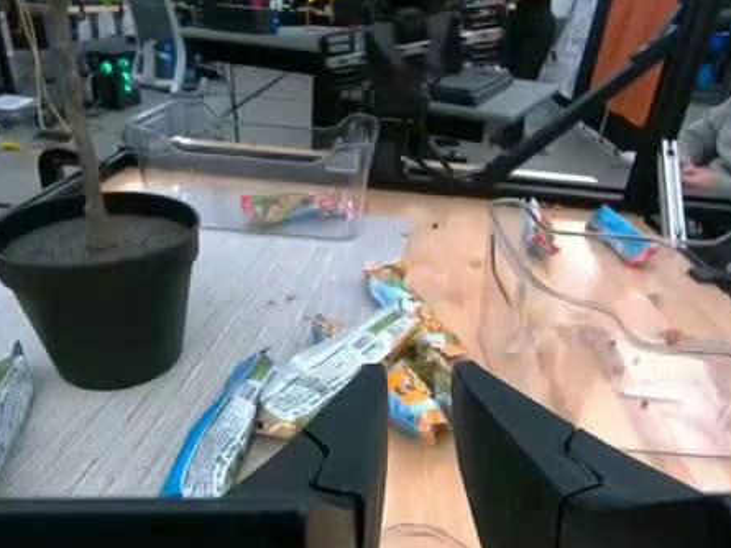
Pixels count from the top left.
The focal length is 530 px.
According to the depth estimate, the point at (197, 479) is 10.1 inches from the camera.
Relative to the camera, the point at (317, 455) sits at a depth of 2.6 inches.
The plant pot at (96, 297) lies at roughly 11.5 inches from the camera.
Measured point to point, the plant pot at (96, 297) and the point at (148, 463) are 3.8 inches apart.
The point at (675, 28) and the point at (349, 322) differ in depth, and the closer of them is the point at (349, 322).
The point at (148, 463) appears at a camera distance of 11.4 inches.
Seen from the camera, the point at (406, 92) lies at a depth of 27.0 inches.
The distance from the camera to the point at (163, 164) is 21.6 inches.
